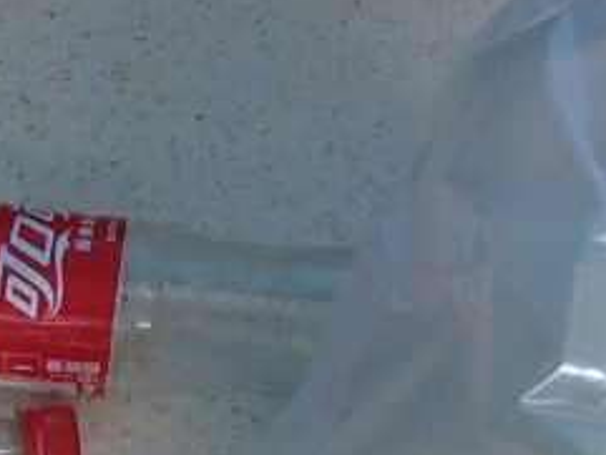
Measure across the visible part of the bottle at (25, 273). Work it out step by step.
Actual size ≈ 5.7 cm
Opposite edges: (13, 385), (33, 210)
Size in the image = √((33 − 13)² + (385 − 210)²) = 176 px
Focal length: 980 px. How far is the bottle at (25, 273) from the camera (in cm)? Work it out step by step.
Distance = focal length × actual size / size in the image = 980 × 5.7 / 176 = 31.7 cm
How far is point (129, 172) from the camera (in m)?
0.404
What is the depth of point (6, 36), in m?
0.418
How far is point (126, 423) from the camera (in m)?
0.358
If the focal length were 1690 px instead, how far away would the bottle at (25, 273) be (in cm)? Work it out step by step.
Distance = focal length × actual size / size in the image = 1690 × 5.7 / 176 = 54.7 cm
